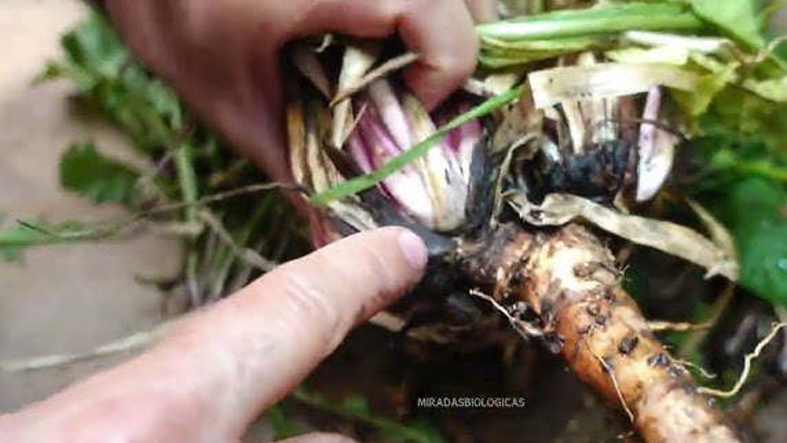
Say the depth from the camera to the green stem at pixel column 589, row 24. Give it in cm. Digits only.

53.6

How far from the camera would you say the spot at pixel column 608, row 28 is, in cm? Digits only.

53.7

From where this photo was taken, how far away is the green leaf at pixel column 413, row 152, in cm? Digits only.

51.1

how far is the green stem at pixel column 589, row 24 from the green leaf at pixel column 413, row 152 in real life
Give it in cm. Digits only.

7.1

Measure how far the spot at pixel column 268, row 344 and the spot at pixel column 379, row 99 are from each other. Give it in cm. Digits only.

12.4

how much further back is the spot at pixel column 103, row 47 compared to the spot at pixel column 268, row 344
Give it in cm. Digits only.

25.7

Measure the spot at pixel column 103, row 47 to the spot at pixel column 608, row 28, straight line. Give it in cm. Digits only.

25.4

